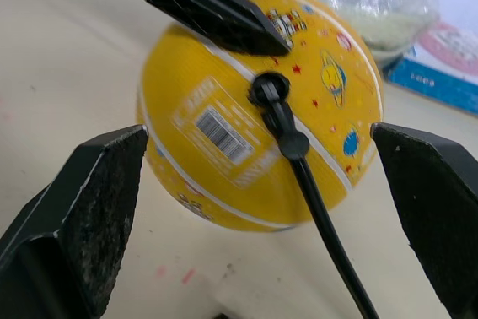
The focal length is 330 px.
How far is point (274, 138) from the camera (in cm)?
16.1
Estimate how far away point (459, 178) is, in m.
0.066
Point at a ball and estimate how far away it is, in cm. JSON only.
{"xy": [213, 154], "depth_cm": 17.3}
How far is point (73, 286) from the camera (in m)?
0.061
